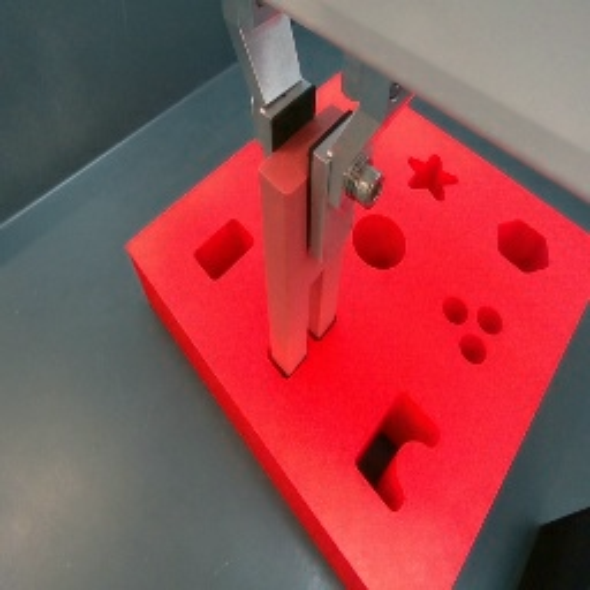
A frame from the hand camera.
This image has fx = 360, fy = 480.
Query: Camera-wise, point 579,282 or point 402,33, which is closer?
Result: Point 402,33.
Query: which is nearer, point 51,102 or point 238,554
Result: Point 238,554.
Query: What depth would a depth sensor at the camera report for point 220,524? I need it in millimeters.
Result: 208mm.
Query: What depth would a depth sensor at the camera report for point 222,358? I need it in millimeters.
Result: 199mm.
